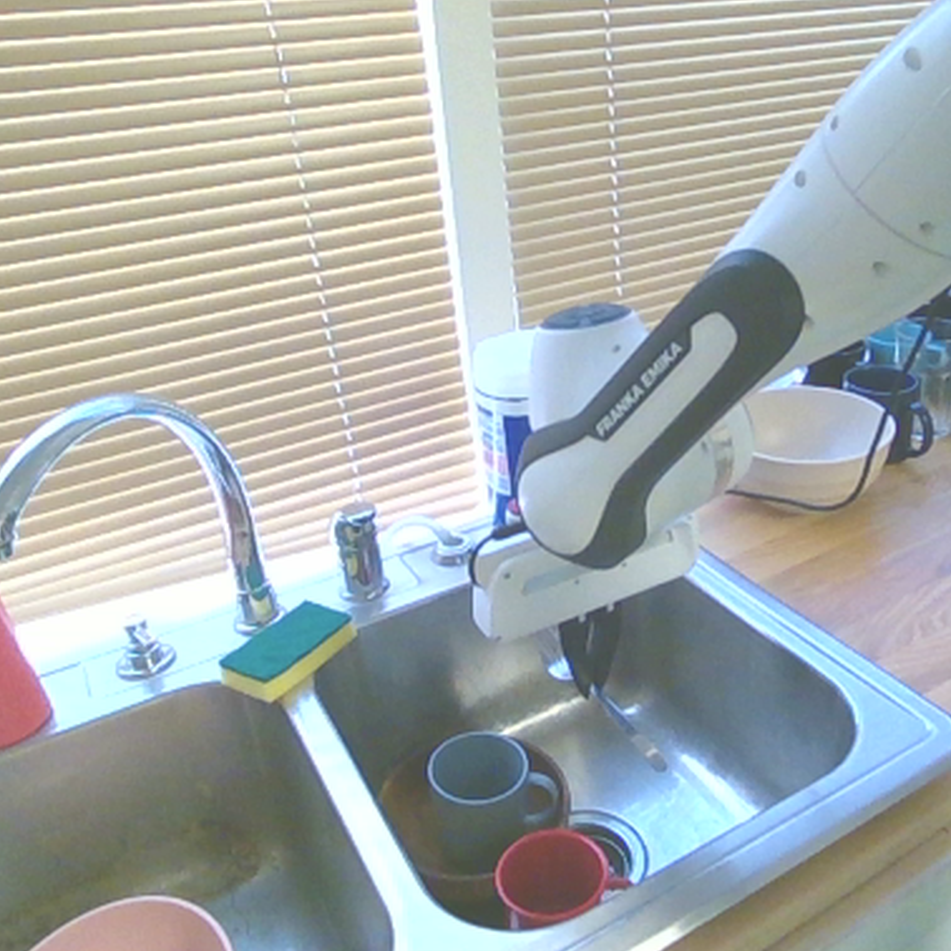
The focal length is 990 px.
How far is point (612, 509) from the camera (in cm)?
59.8
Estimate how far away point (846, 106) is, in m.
0.50
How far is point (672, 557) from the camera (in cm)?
84.6
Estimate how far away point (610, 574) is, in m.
0.81
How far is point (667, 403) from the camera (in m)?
0.56
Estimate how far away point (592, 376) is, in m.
0.71
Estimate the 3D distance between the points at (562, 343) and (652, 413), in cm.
16.1
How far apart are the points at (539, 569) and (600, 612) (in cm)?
9.0
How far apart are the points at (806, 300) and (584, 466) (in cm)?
17.2
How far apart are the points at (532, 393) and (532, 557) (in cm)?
12.9
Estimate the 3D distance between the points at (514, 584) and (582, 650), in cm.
11.4
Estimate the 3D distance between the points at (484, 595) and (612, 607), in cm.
12.8
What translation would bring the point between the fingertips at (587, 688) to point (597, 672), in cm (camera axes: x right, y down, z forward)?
0.9, -1.8, -1.6
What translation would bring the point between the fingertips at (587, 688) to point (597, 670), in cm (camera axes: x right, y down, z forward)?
0.9, -2.0, -1.8
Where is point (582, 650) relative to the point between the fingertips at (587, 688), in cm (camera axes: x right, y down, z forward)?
-0.4, -4.2, -3.6
